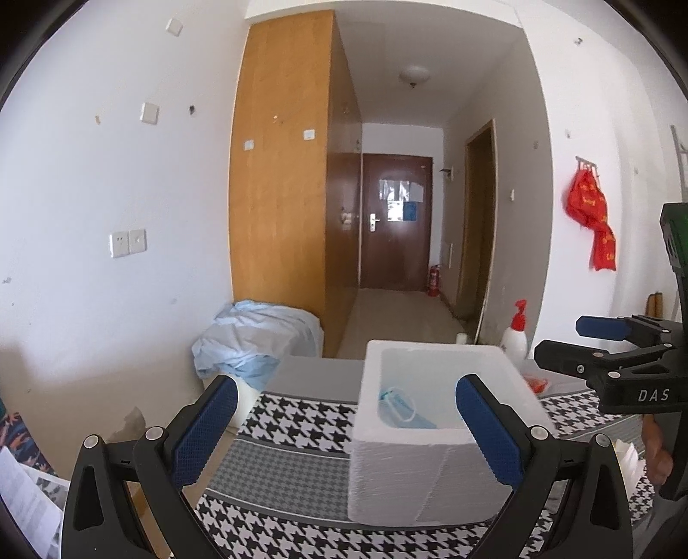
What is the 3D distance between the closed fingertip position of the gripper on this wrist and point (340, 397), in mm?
368

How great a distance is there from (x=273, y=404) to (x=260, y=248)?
116.6cm

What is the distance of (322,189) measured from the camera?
51.42 inches

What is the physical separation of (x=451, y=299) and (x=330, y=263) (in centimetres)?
200.2

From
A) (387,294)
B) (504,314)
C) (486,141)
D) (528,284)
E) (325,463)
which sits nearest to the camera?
(325,463)

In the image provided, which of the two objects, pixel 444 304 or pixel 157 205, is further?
pixel 444 304

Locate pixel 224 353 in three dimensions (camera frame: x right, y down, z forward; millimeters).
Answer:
(-544, 241, 1081)

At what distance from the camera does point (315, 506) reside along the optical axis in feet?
0.81

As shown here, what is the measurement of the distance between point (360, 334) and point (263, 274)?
1.25 meters

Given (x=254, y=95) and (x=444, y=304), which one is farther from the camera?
(x=444, y=304)

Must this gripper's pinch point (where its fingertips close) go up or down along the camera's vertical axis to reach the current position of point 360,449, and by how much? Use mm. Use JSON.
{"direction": "down", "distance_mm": 77}

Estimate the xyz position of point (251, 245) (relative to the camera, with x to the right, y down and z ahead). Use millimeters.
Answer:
(-545, -312, 1439)

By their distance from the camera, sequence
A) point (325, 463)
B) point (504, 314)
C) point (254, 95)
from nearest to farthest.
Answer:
1. point (325, 463)
2. point (254, 95)
3. point (504, 314)

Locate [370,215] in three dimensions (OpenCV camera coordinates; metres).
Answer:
(0.348, -1.215, 3.687)

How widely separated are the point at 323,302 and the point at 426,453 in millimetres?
1339

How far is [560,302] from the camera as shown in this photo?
46.88 inches

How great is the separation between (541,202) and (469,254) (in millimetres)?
1459

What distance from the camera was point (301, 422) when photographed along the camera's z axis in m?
0.40

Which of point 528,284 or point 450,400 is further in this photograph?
point 528,284

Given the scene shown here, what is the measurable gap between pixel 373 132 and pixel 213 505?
13.630ft

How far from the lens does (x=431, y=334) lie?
2467mm

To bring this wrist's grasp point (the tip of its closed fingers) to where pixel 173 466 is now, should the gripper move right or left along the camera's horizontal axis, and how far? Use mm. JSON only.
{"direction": "left", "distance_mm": 50}

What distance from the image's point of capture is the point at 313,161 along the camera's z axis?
1.26 m

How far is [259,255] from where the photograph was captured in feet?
4.76

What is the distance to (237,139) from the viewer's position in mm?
1251

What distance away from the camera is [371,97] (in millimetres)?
2425

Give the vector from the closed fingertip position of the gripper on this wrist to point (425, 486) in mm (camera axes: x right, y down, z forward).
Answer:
(70, 128, 51)
